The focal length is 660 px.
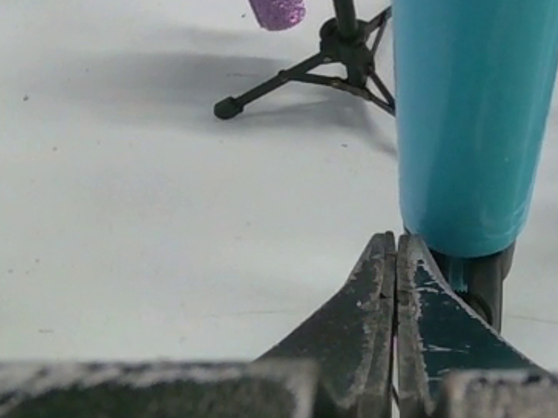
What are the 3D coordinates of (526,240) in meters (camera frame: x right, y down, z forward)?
(0.170, 0.022, 0.435)

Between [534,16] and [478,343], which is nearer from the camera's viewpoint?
[478,343]

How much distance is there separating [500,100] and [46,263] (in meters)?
0.449

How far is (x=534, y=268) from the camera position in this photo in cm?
42.5

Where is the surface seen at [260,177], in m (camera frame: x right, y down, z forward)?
(-0.011, -0.024, 0.507)

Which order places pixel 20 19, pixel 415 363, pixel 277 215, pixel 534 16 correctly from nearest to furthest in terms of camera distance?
pixel 415 363, pixel 534 16, pixel 277 215, pixel 20 19

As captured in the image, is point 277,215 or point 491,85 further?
point 277,215

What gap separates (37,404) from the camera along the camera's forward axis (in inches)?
1.43

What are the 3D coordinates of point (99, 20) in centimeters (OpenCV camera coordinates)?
(-15.8, -17.1, 62.5)

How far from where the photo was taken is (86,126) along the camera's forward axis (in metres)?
0.568

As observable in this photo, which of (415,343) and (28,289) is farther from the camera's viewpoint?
(28,289)

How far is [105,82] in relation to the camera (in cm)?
58.7

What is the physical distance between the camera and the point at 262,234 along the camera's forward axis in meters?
0.484

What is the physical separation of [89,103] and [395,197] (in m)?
0.271

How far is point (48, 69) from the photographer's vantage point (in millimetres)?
607

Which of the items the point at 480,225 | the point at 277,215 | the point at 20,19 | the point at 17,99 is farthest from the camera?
the point at 20,19

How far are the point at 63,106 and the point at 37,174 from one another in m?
0.064

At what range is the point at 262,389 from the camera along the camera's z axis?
0.035 meters

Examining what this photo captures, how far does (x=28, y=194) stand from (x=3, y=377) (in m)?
0.537

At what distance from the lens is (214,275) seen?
0.478 meters

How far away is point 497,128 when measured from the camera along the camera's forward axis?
12.1 centimetres

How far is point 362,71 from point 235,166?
12.0 cm

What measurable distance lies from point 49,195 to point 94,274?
8.2cm
